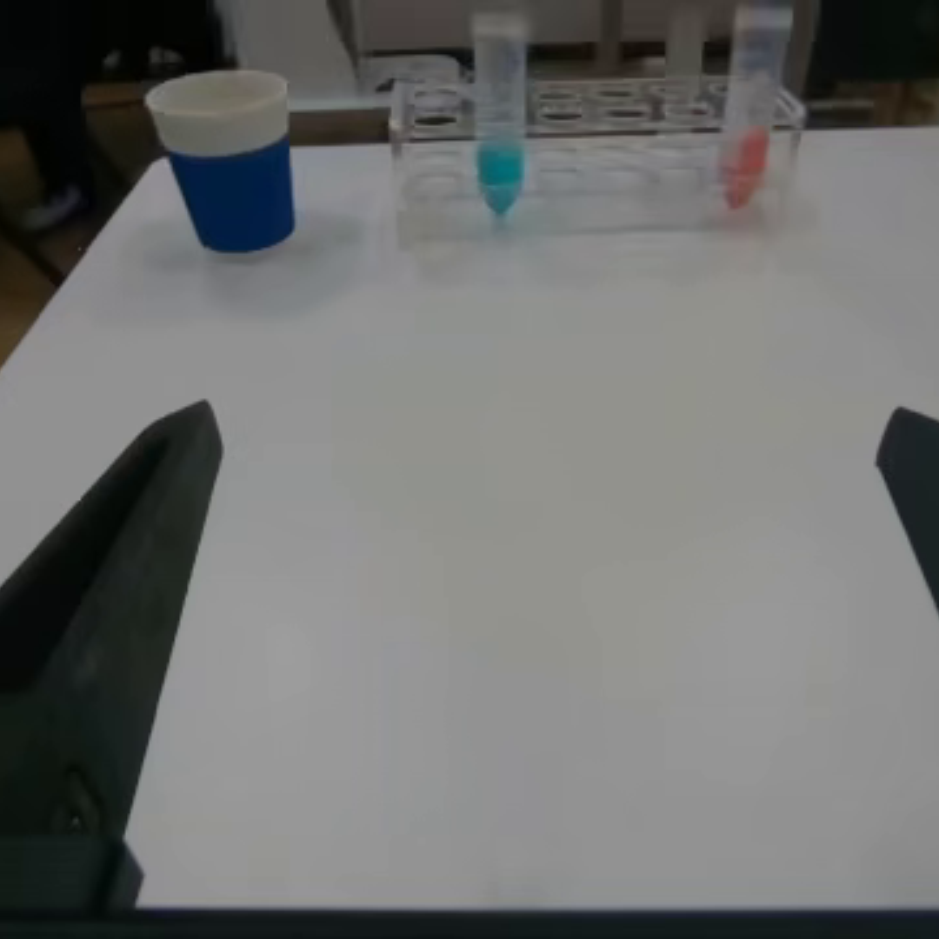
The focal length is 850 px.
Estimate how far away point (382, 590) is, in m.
0.311
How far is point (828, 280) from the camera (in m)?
0.475
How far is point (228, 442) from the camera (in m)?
0.379
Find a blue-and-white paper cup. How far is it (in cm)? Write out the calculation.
Location: (246, 204)
Opposite edges: (214, 71), (227, 251)
Size in pixels = √((227 - 214)² + (251 - 71)²) = 180 px
Physical size ≈ 10.4 cm
Depth = focal length · physical size / size in pixels = 850 · 10.4 / 180 = 49.1 cm
